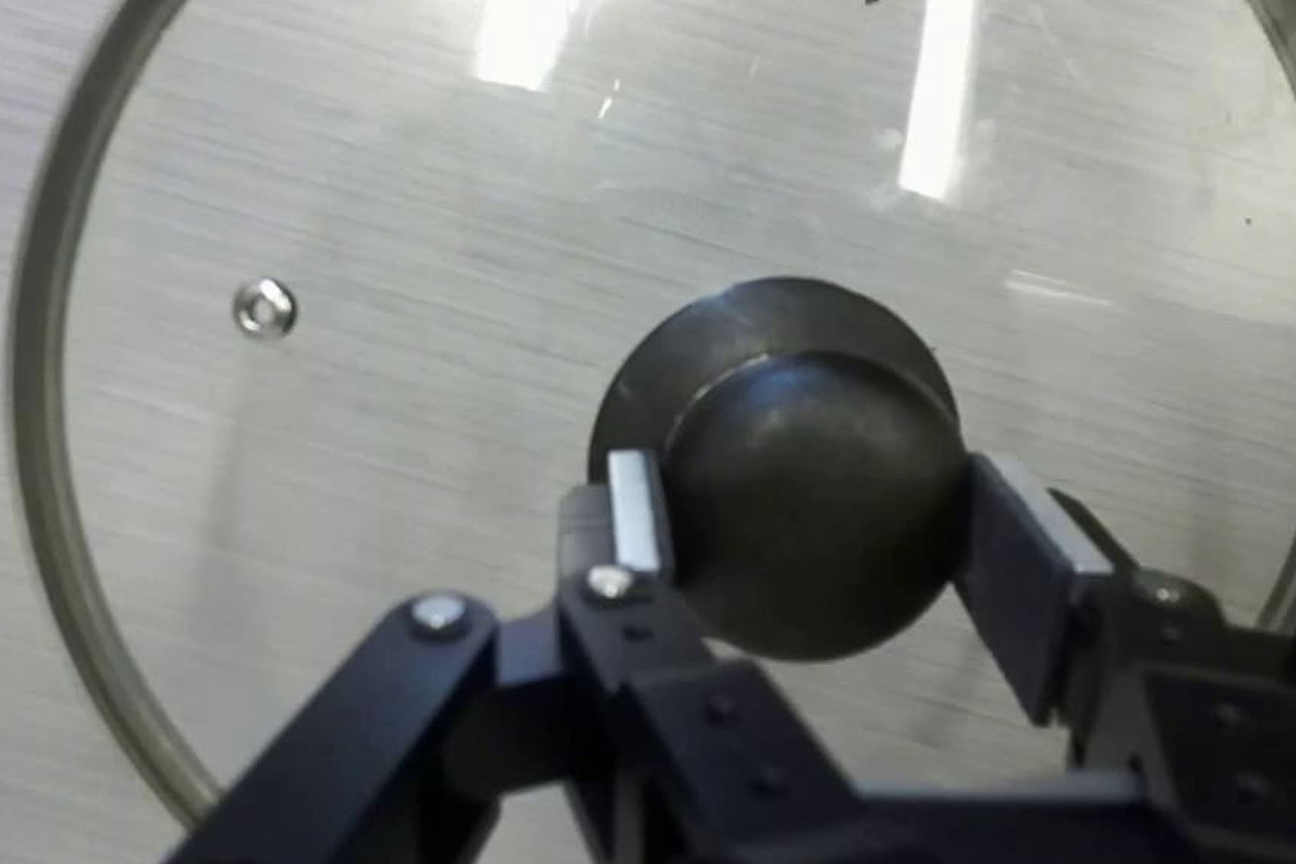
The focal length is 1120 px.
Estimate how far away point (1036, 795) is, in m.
0.098
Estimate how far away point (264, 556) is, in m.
0.277
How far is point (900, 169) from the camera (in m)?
0.266
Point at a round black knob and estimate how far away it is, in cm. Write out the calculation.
Location: (815, 509)
Edge pixels: (680, 310), (915, 620)
Apparent size = √((915 - 680)² + (620 - 310)²) = 389 px
Real size ≈ 5.7 cm
Distance = focal length × real size / apparent size = 1120 × 5.7 / 389 = 16.4 cm
